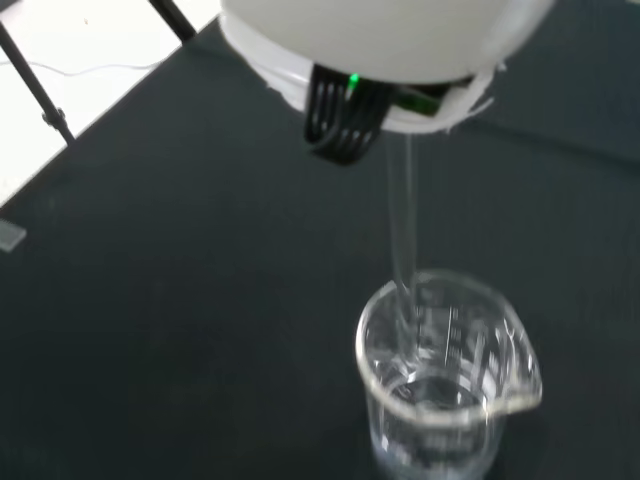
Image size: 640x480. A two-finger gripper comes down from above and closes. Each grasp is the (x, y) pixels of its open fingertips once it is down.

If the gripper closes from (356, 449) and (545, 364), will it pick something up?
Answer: Yes

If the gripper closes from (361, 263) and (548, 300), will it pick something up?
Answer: No

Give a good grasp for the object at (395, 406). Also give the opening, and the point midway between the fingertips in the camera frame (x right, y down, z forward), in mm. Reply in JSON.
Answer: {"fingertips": [[341, 361], [553, 390]], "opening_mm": 90, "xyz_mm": [52, 59, 266]}

